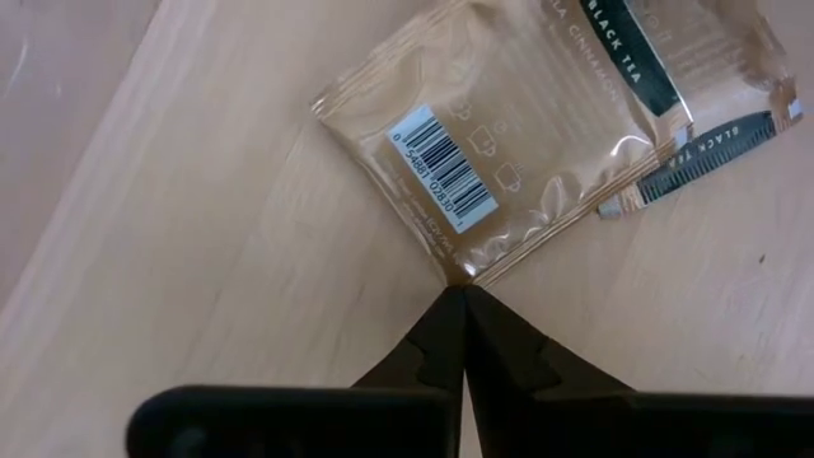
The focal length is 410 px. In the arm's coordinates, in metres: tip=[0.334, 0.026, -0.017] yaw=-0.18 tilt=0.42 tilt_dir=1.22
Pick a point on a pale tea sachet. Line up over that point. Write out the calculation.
Pale tea sachet: pixel (510, 140)
Spot straight below the gripper: (448, 305)
Error right in the image ≈ 0.012 m
Error up in the image ≈ 0.040 m
Image right, in the arm's axes = (cos(yaw), sin(yaw)) = (cos(-0.18), sin(-0.18)) = (0.984, -0.179)
Image up, in the arm's axes = (-sin(yaw), cos(yaw)) = (0.179, 0.984)
Move = error right * image right + error up * image up = 0.012 * (0.984, -0.179) + 0.040 * (0.179, 0.984) = (0.019, 0.037) m
Target = tip + move = (0.334, 0.026) + (0.019, 0.037) = (0.353, 0.063) m
Length of the move = sqrt(0.019^2 + 0.037^2) = 0.042 m
Lined up to begin with (within 0.02 m)? 0.042 >= 0.02, so no
